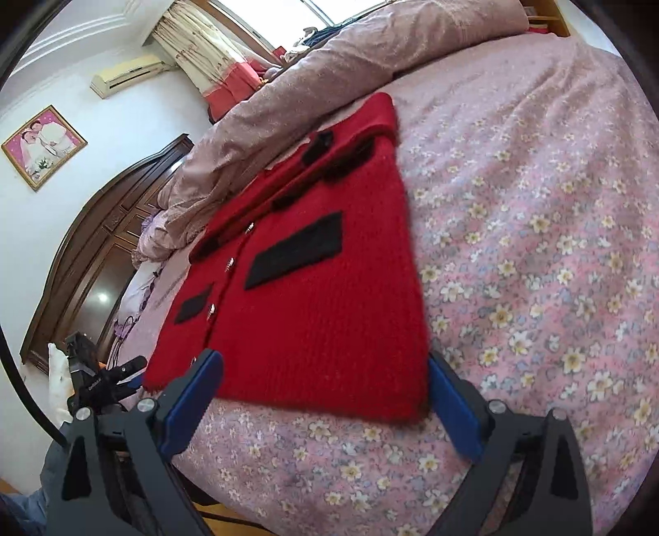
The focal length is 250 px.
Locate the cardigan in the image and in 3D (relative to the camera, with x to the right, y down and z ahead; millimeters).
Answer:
[321,330], at (2, 29, 146)

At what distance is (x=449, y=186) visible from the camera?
14.7 cm

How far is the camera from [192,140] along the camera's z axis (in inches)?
74.23

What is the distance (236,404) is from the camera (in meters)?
0.17

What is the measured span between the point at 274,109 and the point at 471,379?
0.60 metres

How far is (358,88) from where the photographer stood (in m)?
0.43

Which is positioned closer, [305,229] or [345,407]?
[345,407]

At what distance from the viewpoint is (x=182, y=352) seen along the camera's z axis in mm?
276

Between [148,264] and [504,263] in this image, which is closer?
[504,263]

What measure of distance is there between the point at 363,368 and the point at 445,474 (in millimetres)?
66

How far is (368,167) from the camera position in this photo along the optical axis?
209 millimetres

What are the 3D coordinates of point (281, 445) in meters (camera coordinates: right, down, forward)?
(-0.022, 0.098, 0.127)

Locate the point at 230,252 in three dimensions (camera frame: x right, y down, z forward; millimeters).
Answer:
(-128, -42, 349)

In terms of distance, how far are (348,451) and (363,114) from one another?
1.247ft

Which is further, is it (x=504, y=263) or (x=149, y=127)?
(x=149, y=127)

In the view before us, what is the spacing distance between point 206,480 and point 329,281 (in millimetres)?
197

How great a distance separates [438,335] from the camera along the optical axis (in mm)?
108

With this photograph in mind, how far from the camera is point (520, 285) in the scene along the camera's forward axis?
88 millimetres
